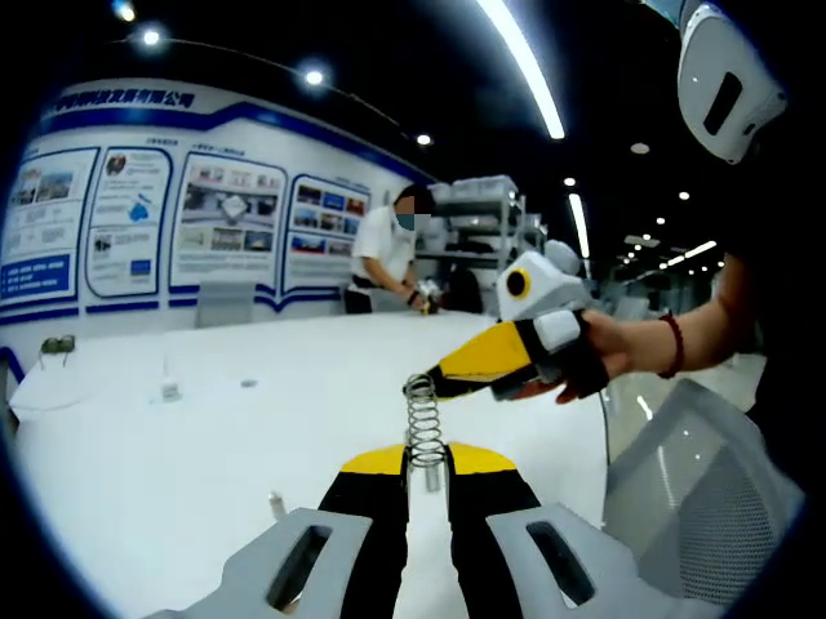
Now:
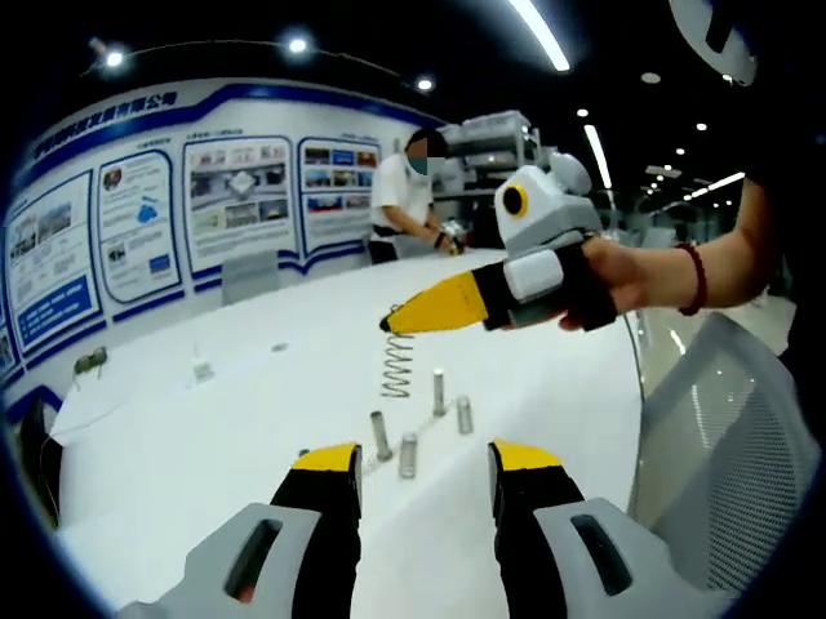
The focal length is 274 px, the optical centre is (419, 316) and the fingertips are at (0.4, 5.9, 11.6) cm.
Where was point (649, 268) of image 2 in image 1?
[634, 338]
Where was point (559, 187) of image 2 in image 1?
[557, 269]
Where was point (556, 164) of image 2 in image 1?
[553, 251]
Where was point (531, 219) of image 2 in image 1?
[532, 299]
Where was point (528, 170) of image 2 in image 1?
[530, 256]
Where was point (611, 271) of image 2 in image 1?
[603, 341]
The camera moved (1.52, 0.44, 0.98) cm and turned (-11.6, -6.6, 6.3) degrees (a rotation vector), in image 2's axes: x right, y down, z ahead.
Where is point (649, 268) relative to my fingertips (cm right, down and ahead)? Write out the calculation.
In image 1: (634, 338)
Lens distortion: too large to triangulate
Depth by eye ≈ 16.9 cm
Right of the camera ≈ 19.6 cm
Down from the camera ≈ -4.0 cm
From the fingertips = (right, down, depth) - fingertips = (19.6, -4.0, 16.9) - (0.4, 5.9, 11.6) = (19.2, -9.9, 5.3) cm
If I closed now, would that point be between the fingertips? no
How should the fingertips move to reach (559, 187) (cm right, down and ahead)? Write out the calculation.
In image 1: (557, 269)
Lens distortion: too large to triangulate
Depth by eye ≈ 17.0 cm
Right of the camera ≈ 10.5 cm
Down from the camera ≈ -9.7 cm
From the fingertips = (right, down, depth) - fingertips = (10.5, -9.7, 17.0) - (0.4, 5.9, 11.6) = (10.1, -15.6, 5.4) cm
If I closed now, would that point be between the fingertips? no
